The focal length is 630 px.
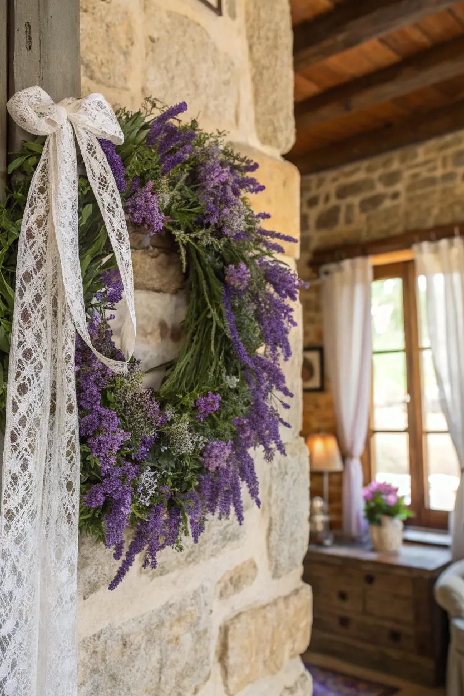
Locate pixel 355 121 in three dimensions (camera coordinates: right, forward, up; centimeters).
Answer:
(87, 442, 160)

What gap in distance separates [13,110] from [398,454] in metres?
4.16

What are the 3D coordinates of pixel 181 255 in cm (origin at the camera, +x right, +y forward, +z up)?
(-9, 109, 16)

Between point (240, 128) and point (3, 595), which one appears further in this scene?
point (240, 128)

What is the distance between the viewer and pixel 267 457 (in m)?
1.16

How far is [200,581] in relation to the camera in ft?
3.86

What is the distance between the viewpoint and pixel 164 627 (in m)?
1.09

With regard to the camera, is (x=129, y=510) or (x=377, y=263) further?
(x=377, y=263)

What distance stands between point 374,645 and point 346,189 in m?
3.15

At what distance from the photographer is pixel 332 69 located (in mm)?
3788

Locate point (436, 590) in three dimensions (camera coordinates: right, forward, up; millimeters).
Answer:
(1060, 3255, -1258)

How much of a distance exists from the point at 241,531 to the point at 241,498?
0.25ft

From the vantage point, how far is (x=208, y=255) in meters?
1.11

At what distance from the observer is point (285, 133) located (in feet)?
4.90

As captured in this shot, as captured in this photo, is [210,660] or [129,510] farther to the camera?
[210,660]

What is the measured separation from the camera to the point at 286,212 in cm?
148

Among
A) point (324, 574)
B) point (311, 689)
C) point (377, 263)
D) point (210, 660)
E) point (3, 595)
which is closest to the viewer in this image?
point (3, 595)

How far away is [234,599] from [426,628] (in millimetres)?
2757

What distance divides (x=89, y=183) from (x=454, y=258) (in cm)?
359

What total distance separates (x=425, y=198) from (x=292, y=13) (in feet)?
5.39

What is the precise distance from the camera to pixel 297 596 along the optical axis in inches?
56.4

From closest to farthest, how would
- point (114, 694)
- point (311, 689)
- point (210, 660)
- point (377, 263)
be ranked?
point (114, 694), point (210, 660), point (311, 689), point (377, 263)

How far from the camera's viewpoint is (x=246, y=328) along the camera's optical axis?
3.66ft
